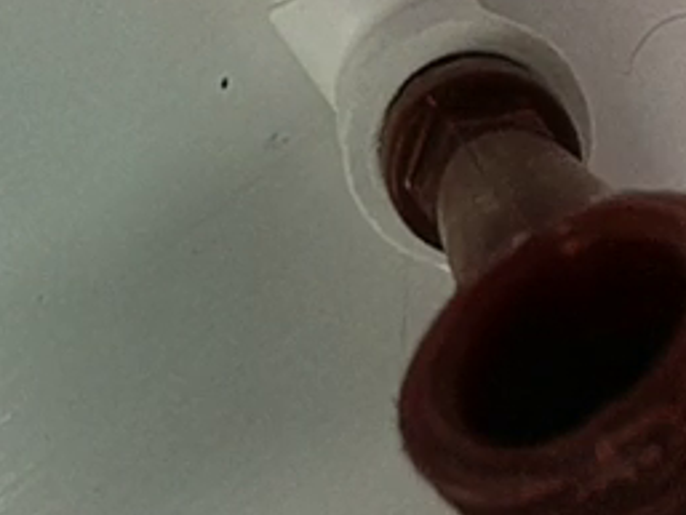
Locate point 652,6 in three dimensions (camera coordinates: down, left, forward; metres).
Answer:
(-0.059, -0.075, 0.206)

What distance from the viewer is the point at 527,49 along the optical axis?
131 mm

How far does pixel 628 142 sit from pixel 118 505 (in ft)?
0.460

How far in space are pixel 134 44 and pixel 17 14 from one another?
0.076ft

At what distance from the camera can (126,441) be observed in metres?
0.181

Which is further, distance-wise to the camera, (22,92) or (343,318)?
(343,318)

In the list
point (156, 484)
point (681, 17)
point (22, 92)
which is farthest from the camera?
point (681, 17)

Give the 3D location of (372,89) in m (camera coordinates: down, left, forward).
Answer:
(-0.024, -0.005, 0.132)

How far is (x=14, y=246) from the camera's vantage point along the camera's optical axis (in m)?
0.168

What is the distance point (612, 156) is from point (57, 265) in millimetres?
126

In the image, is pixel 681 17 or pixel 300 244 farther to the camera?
pixel 681 17

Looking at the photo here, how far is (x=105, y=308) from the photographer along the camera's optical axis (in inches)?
6.90

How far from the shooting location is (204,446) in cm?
18.6

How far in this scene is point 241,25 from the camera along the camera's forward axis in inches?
6.91

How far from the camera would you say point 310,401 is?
0.192 m

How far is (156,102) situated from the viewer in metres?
0.172

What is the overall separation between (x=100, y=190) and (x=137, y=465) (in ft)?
0.187

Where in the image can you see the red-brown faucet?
[639, 441]
